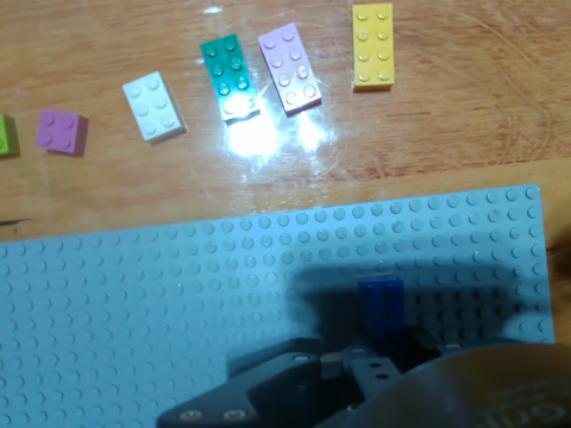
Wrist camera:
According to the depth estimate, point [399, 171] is 22.9 centimetres from the camera.
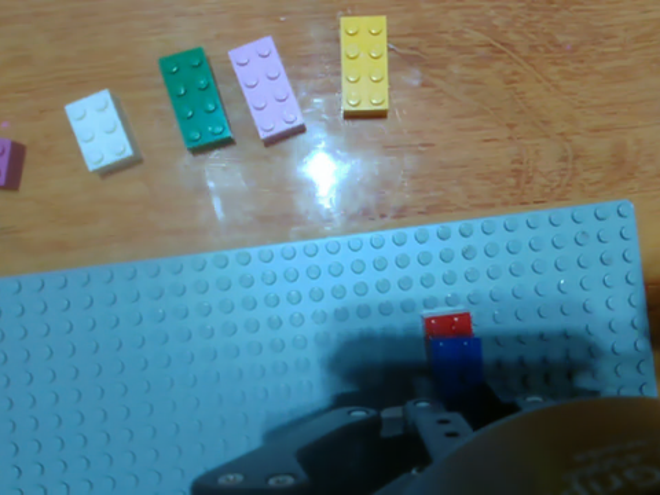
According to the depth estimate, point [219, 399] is 21.9 centimetres from the camera.
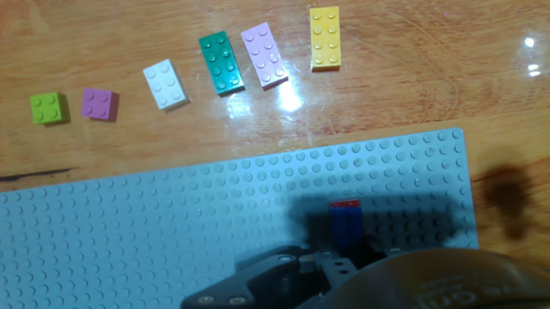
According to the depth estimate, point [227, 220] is 22.4 centimetres from the camera.
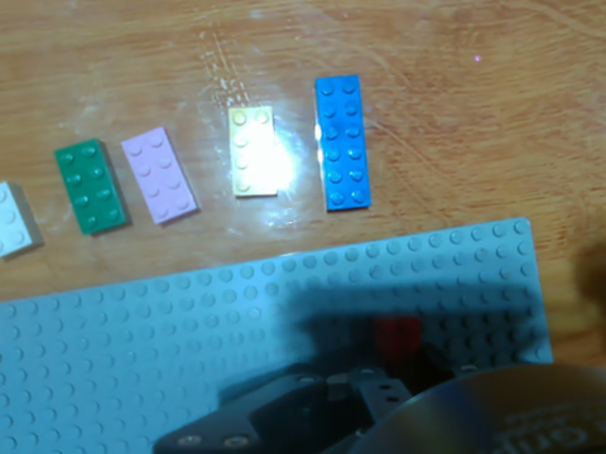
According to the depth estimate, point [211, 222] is 21.6 centimetres from the camera.
